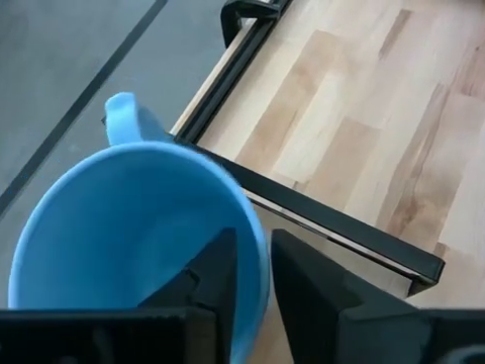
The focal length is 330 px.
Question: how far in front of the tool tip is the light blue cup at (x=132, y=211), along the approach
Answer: About 4.1 centimetres along the axis.

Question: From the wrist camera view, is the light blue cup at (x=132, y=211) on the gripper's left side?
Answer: Yes

